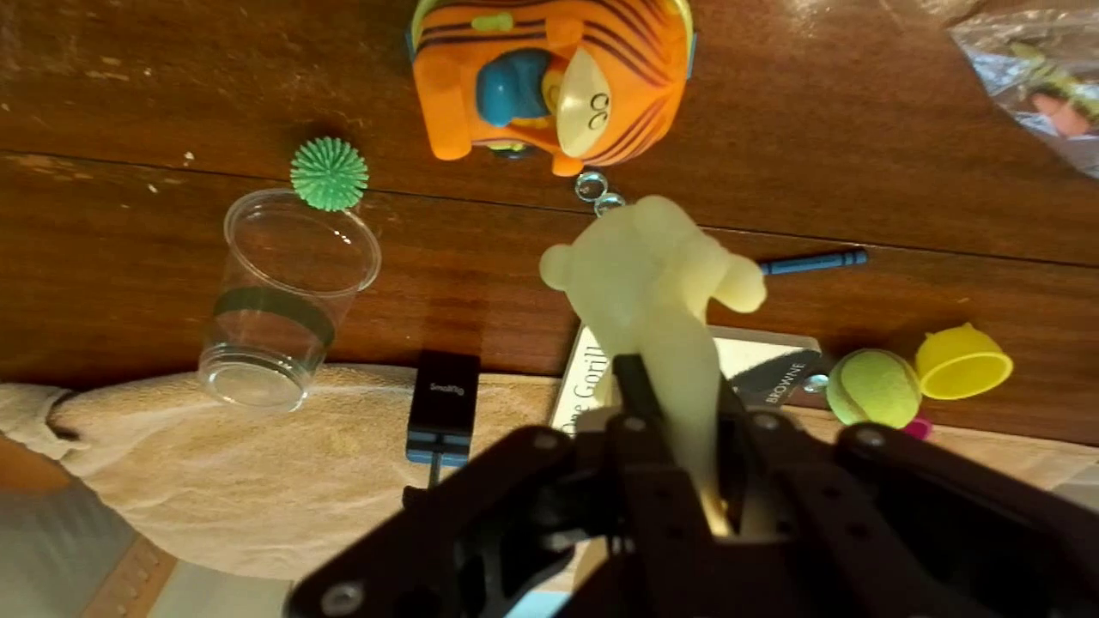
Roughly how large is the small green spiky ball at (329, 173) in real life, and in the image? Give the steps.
True span: about 3.7 cm
Opposite edges: (304, 199), (354, 149)
Span in the image = sqrt((354 - 304)^2 + (199 - 149)^2) = 71 px
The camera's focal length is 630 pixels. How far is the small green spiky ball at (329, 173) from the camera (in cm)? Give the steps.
Depth = focal length * true span / span in the image = 630 * 3.7 / 71 = 32.8 cm
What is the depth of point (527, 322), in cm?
45.9
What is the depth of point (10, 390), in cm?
52.8
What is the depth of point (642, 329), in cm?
16.4
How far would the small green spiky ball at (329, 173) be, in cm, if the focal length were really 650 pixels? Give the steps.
Depth = focal length * true span / span in the image = 650 * 3.7 / 71 = 33.9 cm
